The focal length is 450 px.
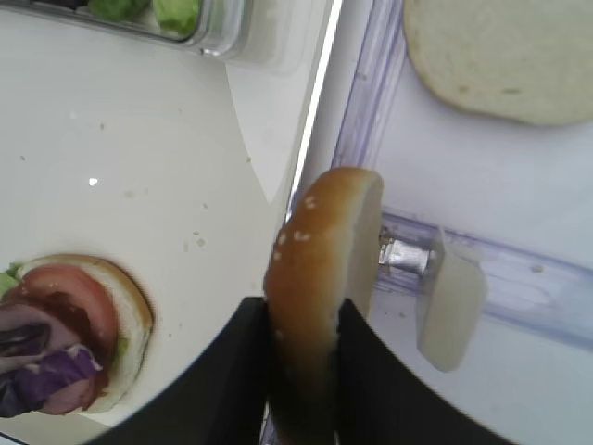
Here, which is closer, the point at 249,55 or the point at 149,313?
the point at 249,55

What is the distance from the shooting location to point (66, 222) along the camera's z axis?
244 mm

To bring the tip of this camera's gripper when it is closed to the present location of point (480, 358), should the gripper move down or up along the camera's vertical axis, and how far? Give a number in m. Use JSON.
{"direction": "down", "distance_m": 0.035}

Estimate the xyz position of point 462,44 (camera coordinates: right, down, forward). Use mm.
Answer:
(64, -64, 177)

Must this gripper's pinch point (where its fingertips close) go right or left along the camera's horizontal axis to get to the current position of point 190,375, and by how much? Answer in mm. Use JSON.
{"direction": "left", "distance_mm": 19}

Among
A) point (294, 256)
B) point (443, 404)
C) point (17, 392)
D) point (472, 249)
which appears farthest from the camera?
point (17, 392)

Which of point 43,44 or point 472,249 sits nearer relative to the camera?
point 472,249

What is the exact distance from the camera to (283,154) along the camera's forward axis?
20.9 cm

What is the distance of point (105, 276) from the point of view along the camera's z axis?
0.23m

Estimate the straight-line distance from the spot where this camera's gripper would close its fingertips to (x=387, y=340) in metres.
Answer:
0.11

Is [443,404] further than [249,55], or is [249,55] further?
[249,55]

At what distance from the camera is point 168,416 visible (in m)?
0.07

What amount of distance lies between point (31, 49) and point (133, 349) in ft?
0.52

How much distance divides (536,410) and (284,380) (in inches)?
6.33

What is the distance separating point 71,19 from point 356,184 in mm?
184

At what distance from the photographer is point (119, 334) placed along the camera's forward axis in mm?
229

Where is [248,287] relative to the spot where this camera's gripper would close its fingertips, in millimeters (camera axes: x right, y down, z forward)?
(-25, 7, 107)

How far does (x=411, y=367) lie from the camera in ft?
0.71

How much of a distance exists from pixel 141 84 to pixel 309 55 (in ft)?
0.27

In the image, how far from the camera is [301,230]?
10.4 cm

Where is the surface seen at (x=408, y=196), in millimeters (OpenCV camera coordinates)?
(48, -6, 199)

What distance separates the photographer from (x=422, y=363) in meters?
0.21

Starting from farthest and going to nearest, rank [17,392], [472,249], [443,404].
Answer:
[17,392], [472,249], [443,404]

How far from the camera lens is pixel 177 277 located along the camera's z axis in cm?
23.5

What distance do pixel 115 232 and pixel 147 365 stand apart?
0.08 metres

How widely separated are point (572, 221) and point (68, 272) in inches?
9.04

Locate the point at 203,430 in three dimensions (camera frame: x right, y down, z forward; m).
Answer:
(-0.013, 0.031, 0.064)
